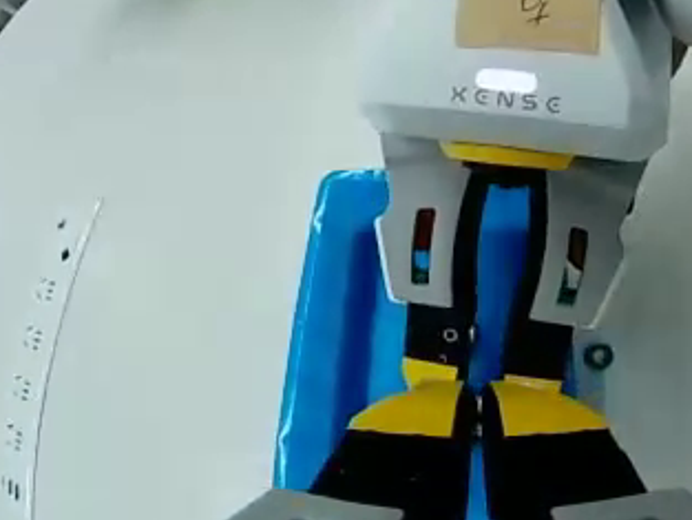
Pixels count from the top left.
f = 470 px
What's the depth to the spot at column 653, row 45? Reply in plain English. The estimated depth of the spot at column 653, row 45 from the camera is 74 mm.
The spot at column 246, row 394 closer than 330 mm to the lens? (Y/N) Y
Depth of the spot at column 266, row 76 from the viewer? Reply in plain English. From where the picture was taken, the spot at column 266, row 76 is about 368 mm away.
Tell me the distance between the spot at column 407, row 246 and the spot at column 346, row 346. Reply in plain English. The distance separating the spot at column 407, row 246 and the spot at column 346, row 346 is roughly 106 mm.
how far is it the spot at column 266, row 76 to the spot at column 653, row 45
Reply in plain English. The distance of the spot at column 266, row 76 from the spot at column 653, row 45 is about 340 mm.
Compute the depth of the spot at column 447, row 45 in camera coordinates. Reply in plain English. The camera's distance to the spot at column 447, row 45 comes out to 70 mm.
Which has the larger distance to the camera, the spot at column 613, row 105 or the spot at column 346, row 346? Reply in plain English. For the spot at column 613, row 105 versus the spot at column 346, row 346, the deeper object is the spot at column 346, row 346.
